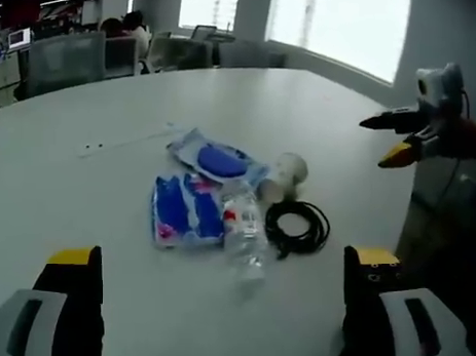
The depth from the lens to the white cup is 0.379 m.
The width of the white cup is 0.058 m.
